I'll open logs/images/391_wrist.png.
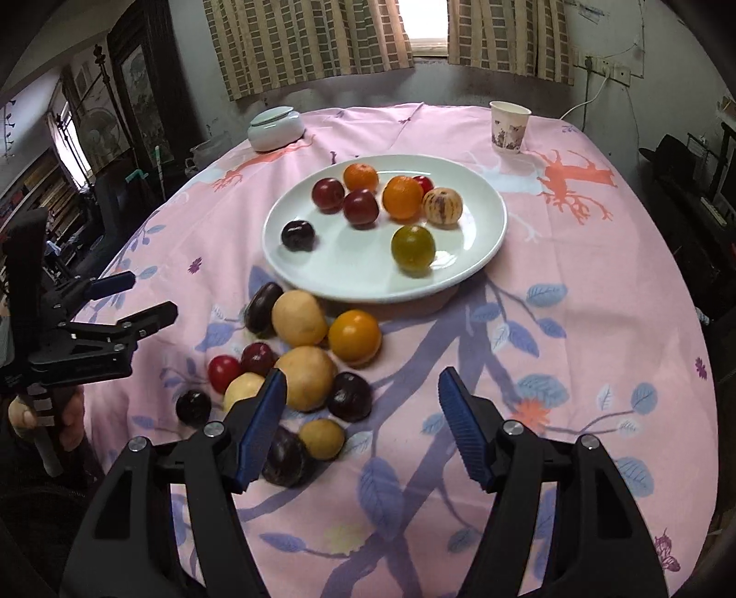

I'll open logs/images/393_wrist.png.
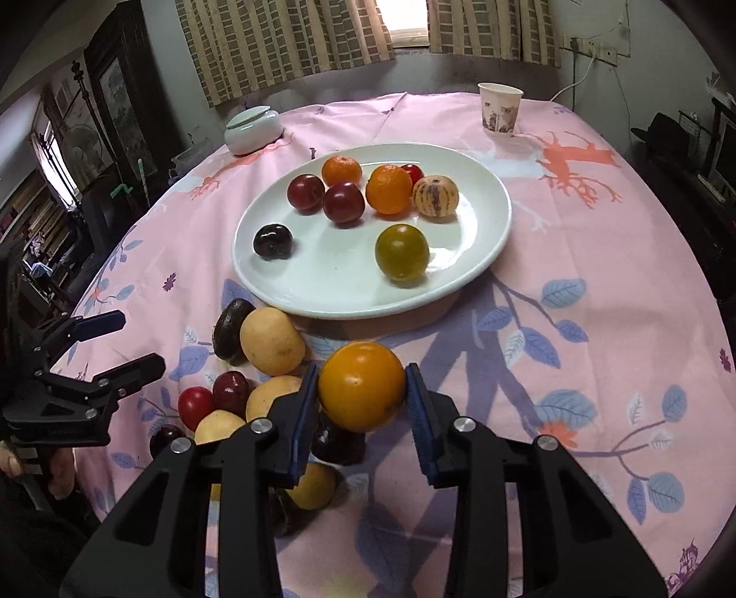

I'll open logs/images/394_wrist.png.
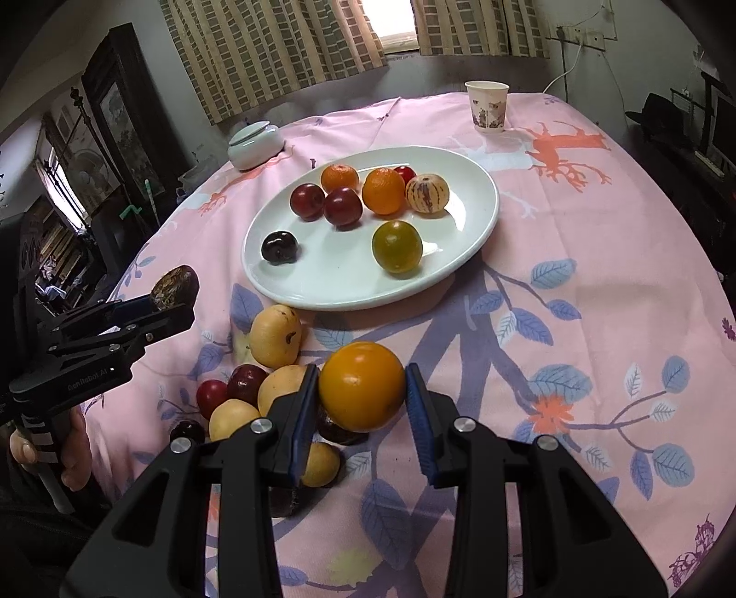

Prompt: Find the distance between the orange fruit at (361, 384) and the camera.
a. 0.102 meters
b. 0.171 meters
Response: a

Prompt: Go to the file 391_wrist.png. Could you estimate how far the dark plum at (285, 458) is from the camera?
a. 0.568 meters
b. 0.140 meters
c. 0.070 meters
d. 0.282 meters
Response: b

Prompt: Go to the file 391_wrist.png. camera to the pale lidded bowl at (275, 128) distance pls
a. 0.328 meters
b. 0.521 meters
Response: b

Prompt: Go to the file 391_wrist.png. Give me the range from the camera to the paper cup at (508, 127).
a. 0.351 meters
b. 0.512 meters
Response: a

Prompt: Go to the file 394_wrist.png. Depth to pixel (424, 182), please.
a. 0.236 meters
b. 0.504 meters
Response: a

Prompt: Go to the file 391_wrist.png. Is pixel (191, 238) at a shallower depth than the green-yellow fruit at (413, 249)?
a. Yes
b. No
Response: b

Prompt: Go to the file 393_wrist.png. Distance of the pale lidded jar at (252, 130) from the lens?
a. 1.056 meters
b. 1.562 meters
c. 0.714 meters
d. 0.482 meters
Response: d

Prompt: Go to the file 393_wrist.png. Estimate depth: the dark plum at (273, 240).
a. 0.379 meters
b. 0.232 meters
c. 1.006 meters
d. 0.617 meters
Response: b

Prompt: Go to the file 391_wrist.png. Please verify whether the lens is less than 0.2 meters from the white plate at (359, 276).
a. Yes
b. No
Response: b

